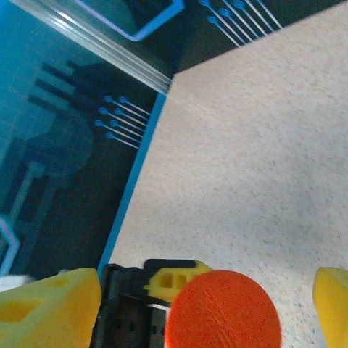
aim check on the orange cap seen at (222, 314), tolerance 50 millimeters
yes
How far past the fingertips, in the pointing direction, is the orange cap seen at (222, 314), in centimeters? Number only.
1.5
